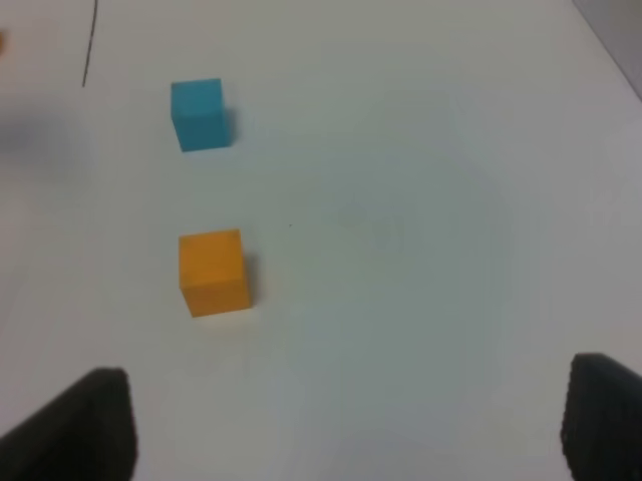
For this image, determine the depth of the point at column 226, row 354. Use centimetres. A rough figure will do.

Roughly 39 cm.

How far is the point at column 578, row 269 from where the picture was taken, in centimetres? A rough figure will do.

43 cm.

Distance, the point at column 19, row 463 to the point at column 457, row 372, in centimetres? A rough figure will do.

Around 33 cm, point to point.

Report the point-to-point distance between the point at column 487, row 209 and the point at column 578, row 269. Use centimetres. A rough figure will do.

About 8 cm, straight-line.

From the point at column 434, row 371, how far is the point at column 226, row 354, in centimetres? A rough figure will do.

Best guess: 13 cm.

